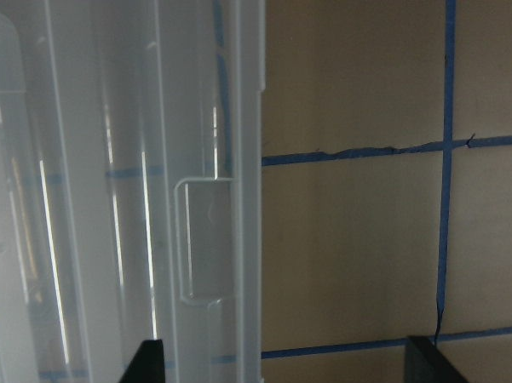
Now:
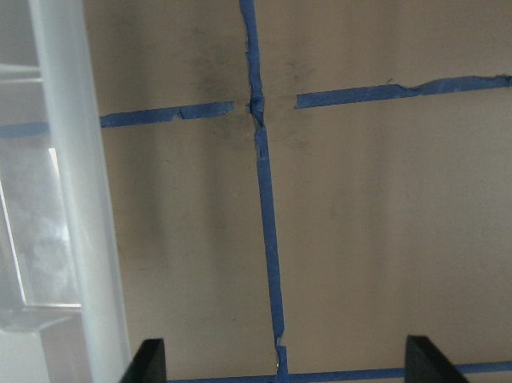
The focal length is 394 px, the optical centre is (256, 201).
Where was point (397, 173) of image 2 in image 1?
[324, 209]
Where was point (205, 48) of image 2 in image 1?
[196, 125]
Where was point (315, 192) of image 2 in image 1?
[270, 222]
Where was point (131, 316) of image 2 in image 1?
[136, 312]
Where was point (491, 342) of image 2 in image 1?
[392, 324]
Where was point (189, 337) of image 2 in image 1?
[179, 326]
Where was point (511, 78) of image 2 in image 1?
[394, 149]
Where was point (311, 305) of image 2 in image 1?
[267, 300]
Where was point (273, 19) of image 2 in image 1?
[242, 109]
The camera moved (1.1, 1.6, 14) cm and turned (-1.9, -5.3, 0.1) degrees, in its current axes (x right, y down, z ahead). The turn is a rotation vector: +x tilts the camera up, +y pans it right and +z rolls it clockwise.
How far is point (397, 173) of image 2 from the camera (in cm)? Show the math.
Match in image 1: (324, 209)
Lens distortion: small
With the camera's turn undone = (324, 209) rotated by (1.9, 5.3, -0.1) degrees = (362, 196)
Parallax in x = 362 − 397 = -35 px
Pixels from centre = 362 − 256 = 106 px
Depth = (focal length × move right − pixels from centre × move ahead) / parallax = (394 × 1.1 − 106 × 14) / (-35) = (433.4 − 1484) / (-35) = -1050.6 / (-35) = 30.0 cm
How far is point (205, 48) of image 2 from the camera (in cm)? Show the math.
Match in image 1: (196, 125)
Lens distortion: small
With the camera's turn undone = (196, 125) rotated by (1.9, 5.3, -0.1) degrees = (232, 112)
Parallax in y = 112 − 48 = 64 px
Pixels from centre = 112 − 201 = -89 px
Depth = (focal length × move down − pixels from centre × move ahead) / parallax = (394 × 1.6 − (-89) × 14) / 64 = (630.4 − (-1246)) / 64 = 1876.4 / 64 = 29.3 cm
